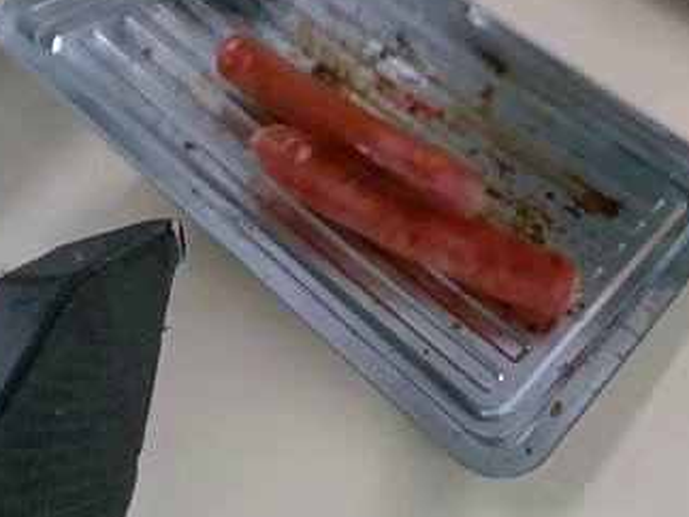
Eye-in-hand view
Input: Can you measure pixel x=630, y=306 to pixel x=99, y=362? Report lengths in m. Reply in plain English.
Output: A straight line from pixel x=630, y=306 to pixel x=99, y=362 would be 0.199 meters long.
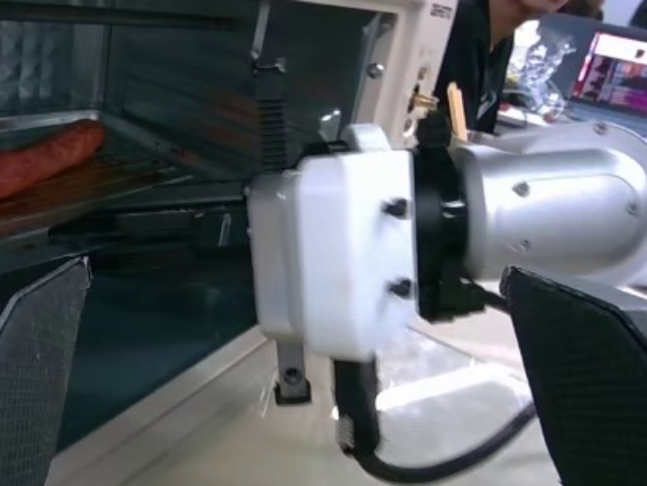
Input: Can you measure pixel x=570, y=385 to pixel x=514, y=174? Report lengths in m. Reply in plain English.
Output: A straight line from pixel x=570, y=385 to pixel x=514, y=174 would be 0.128 meters long.
